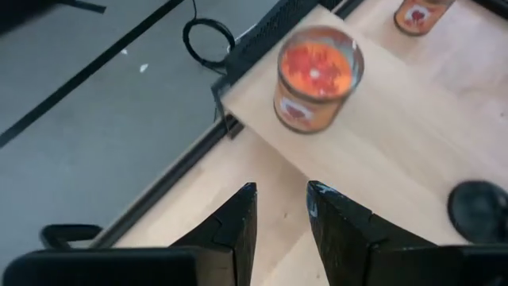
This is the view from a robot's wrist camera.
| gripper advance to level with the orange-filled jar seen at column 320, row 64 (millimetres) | 141 |
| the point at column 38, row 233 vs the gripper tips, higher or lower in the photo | lower |
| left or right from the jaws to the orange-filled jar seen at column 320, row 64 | right |
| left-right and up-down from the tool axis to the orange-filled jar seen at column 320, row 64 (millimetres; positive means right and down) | 46, -45 |
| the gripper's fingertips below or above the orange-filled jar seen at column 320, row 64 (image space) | below |
